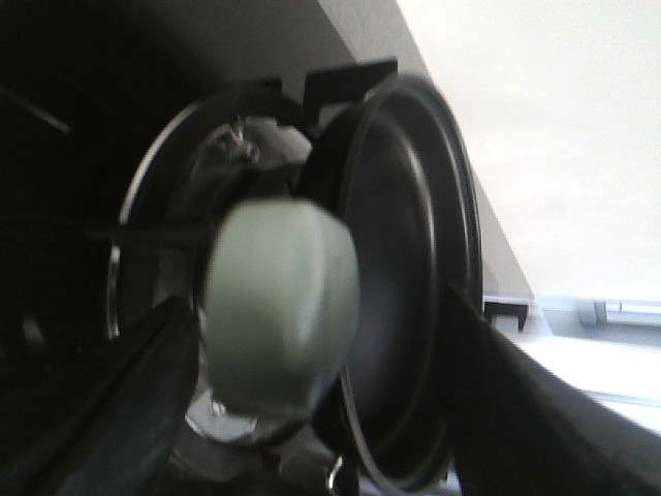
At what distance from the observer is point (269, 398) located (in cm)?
9.8

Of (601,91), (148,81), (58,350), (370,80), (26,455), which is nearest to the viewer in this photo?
(26,455)

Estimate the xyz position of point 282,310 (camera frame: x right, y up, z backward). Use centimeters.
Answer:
(-0.9, -1.6, -9.4)

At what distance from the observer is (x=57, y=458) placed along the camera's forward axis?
2.47 inches

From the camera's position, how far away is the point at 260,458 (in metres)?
0.234

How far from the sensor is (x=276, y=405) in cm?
9.9

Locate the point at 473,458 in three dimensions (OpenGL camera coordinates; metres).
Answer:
(0.026, -0.042, -0.093)

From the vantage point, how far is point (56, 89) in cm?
16.1

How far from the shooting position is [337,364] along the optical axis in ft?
0.348

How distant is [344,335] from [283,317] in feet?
0.064

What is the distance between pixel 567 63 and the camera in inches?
17.99

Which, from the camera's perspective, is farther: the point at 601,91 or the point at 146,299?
the point at 601,91

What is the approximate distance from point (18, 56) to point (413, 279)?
198 mm

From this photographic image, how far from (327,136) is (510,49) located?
353 millimetres

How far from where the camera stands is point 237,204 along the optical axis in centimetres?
20.2

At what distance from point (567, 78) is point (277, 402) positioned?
1.550ft

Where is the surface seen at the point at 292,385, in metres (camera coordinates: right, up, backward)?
(-0.007, -0.031, -0.097)

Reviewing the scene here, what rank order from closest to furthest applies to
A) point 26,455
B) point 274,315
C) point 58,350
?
point 26,455 → point 274,315 → point 58,350

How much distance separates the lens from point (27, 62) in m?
0.153

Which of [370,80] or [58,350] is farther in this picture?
[370,80]

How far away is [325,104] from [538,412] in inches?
7.96

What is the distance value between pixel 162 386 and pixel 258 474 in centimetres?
16.5

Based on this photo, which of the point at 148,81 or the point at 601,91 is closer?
the point at 148,81
